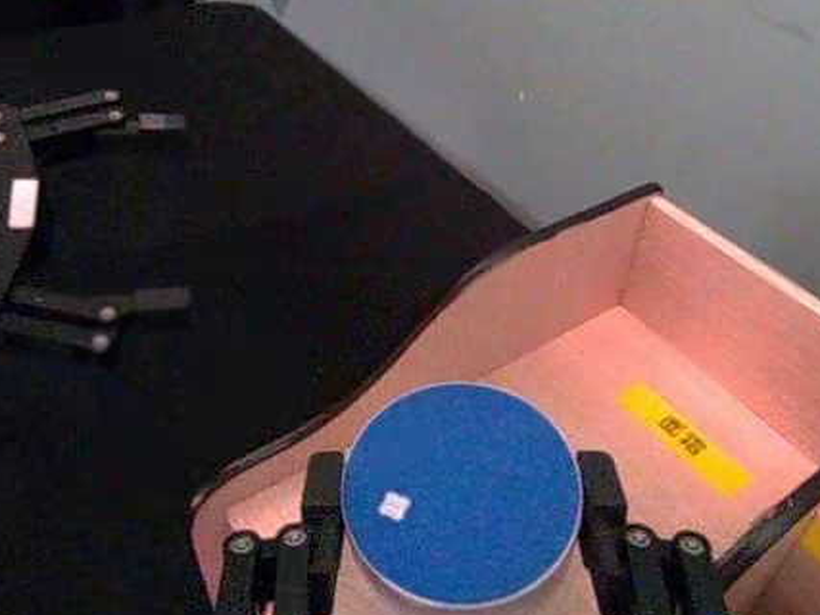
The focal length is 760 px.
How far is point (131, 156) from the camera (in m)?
0.526
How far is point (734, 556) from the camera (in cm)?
17.8
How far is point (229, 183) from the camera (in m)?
0.508
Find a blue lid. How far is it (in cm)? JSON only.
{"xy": [463, 492], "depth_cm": 14.8}
